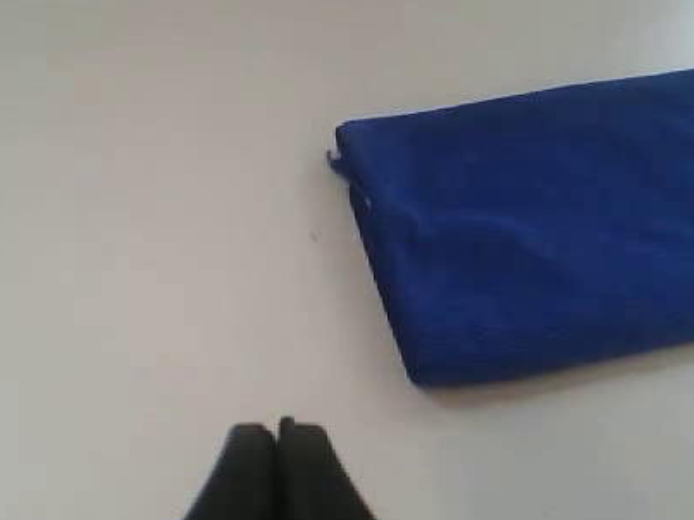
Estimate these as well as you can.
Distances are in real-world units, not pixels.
Operator: Length of the straight line joining pixel 402,371 and pixel 271,362?
Robot: 6.4 centimeters
Operator: For this image, determine the depth of pixel 507,224.
Robot: 45.4 centimeters
Operator: Depth to pixel 402,371, please.
Robot: 41.9 centimeters
Operator: distance between pixel 0,281 and pixel 567,235?
Robot: 29.6 centimeters
Operator: Work out how far pixel 403,365 is from the camera's viewpoint.
Robot: 42.1 centimeters
